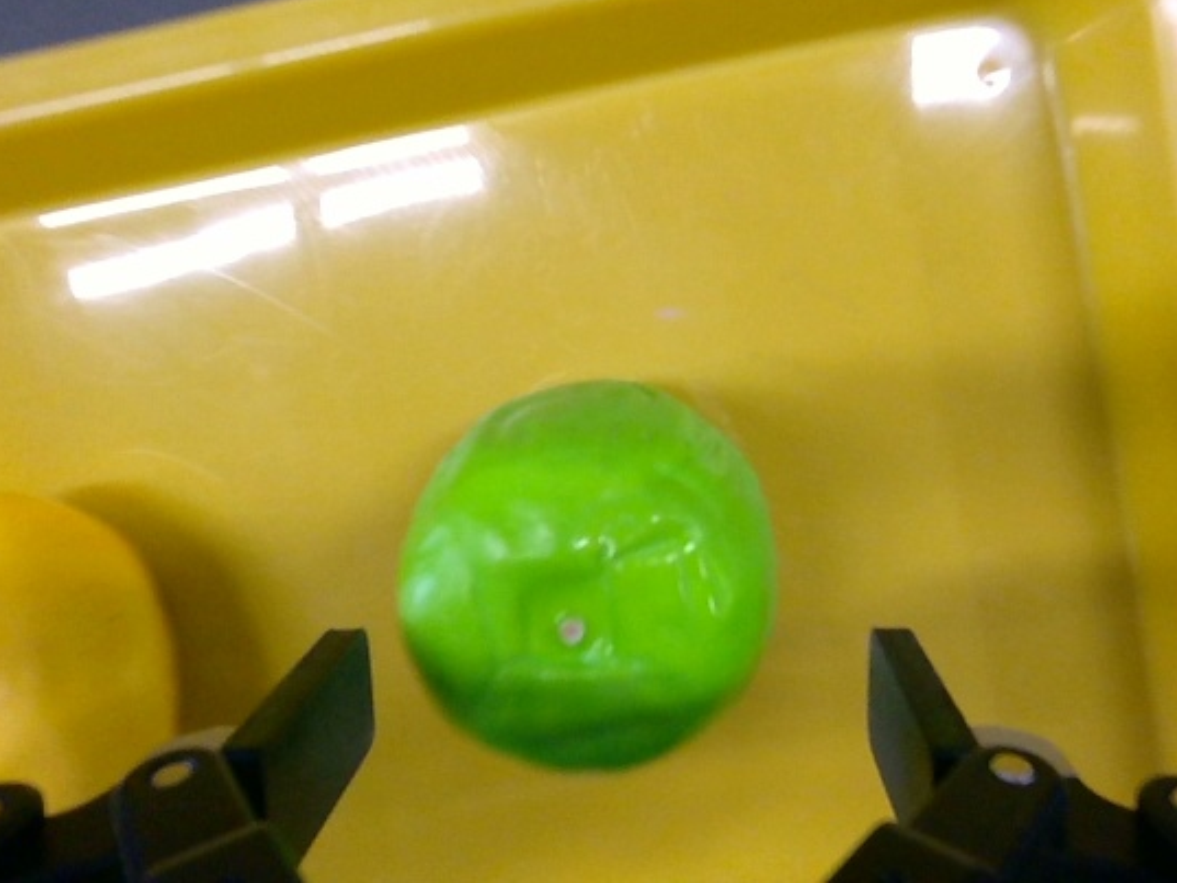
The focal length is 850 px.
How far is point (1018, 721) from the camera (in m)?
0.209
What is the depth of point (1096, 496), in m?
0.204
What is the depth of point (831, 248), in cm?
20.1
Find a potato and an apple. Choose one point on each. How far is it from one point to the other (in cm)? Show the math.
Potato: at (42, 645), depth ≈ 16.1 cm
Apple: at (588, 572), depth ≈ 13.8 cm
Gap in the image plane ≈ 10.9 cm
Depth gap = 16.1 - 13.8 = 2.3 cm
Straight-line distance = √(gap in the image plane² + depth gap²) = √(10.9² + 2.3²) = 11.1 cm
